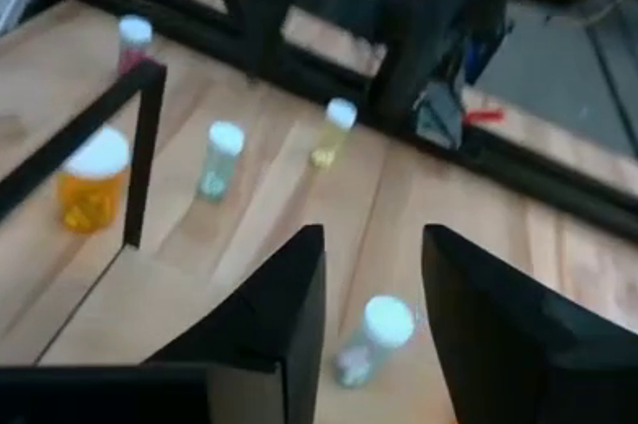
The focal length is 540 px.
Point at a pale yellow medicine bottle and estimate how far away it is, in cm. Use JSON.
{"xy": [340, 123], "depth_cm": 46.7}
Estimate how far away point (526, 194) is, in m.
0.580
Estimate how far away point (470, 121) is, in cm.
60.4
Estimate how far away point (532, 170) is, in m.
0.595
